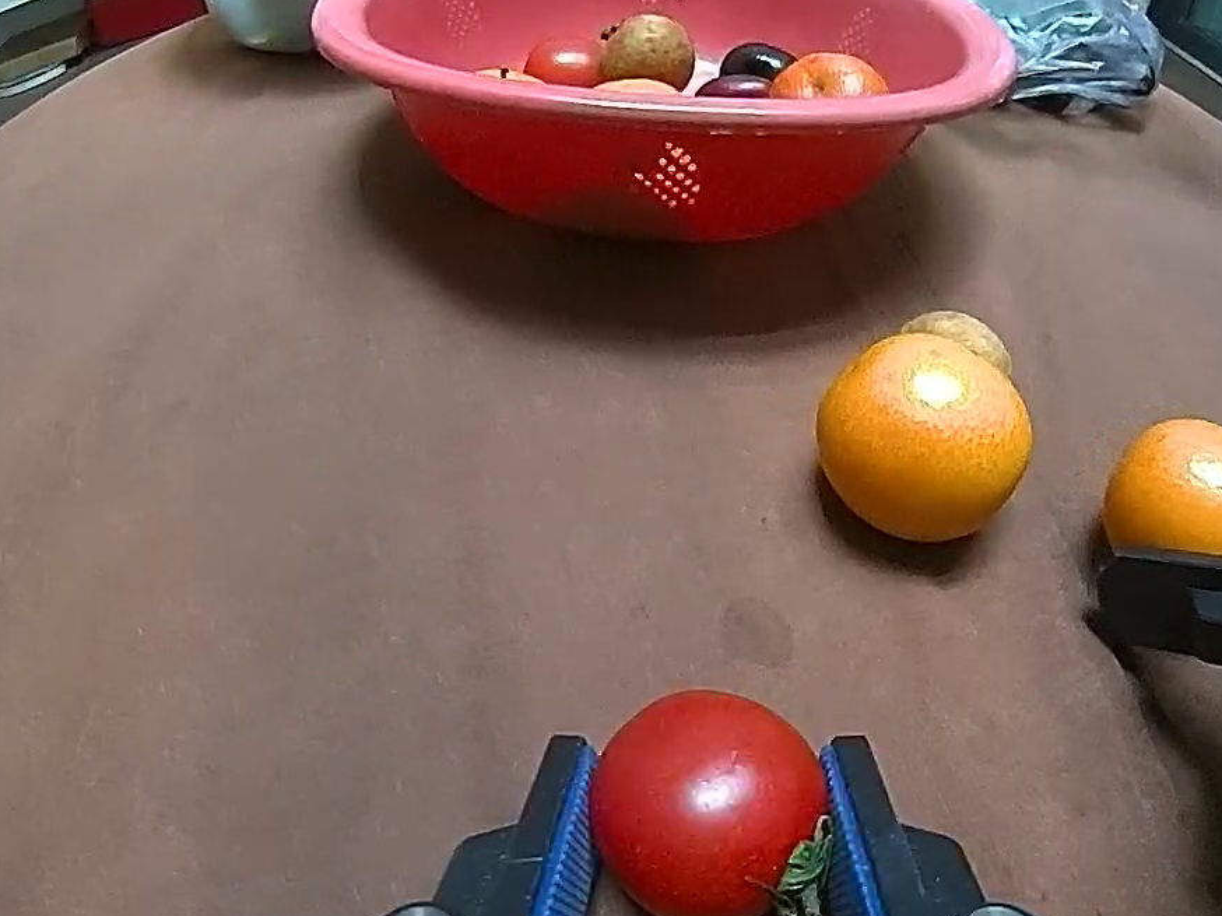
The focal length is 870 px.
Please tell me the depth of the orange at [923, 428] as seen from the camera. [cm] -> 14.2
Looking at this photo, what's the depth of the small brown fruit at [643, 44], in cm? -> 20.8
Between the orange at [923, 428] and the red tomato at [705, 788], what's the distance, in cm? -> 7.3
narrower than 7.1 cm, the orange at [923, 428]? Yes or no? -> yes
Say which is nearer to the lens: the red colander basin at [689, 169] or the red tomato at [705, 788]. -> red tomato
